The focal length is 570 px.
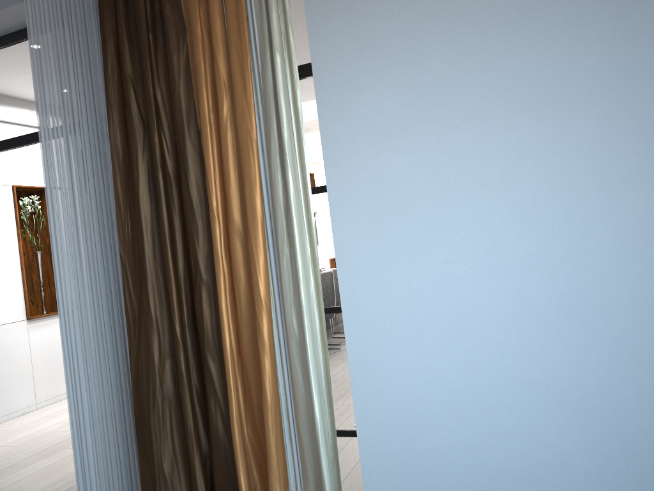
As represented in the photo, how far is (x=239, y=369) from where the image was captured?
2223 mm

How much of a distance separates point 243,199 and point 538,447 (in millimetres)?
1377

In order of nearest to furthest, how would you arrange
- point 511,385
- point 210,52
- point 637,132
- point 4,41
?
point 637,132 < point 511,385 < point 210,52 < point 4,41

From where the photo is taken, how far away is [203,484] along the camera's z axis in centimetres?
220

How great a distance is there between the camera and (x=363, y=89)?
82.5 inches

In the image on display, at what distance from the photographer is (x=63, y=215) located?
2.59m

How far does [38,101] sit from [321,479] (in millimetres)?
2076

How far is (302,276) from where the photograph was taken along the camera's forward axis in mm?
2063

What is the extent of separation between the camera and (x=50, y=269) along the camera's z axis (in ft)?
21.3

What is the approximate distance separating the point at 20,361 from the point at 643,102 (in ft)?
20.0

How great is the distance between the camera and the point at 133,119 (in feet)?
7.55

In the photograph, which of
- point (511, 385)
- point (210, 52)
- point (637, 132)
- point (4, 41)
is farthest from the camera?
point (4, 41)

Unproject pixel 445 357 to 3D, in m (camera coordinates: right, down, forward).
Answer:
(0.42, 0.45, 2.01)

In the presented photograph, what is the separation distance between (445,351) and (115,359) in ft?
4.79

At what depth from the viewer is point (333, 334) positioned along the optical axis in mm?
2403

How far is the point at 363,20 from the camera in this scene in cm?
209

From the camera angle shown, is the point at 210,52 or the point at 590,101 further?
the point at 210,52

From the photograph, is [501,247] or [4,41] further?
[4,41]

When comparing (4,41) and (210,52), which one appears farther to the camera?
(4,41)

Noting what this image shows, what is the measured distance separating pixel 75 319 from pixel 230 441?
942mm

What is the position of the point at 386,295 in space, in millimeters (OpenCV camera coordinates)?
(217, 239, 2084)

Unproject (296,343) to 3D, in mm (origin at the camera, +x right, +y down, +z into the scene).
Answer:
(-116, 424, 2125)

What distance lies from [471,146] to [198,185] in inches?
41.8
